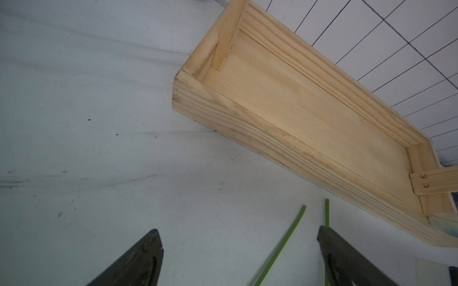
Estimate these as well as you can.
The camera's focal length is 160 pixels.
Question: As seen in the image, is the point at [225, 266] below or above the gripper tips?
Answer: In the image, the point at [225, 266] is below the gripper tips.

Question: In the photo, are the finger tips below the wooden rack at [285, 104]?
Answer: Yes.

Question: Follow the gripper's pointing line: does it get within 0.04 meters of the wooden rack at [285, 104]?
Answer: No

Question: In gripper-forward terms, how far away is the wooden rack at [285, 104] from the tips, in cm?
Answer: The forward distance from the fingertips along the approach axis to the wooden rack at [285, 104] is 22.6 centimeters.

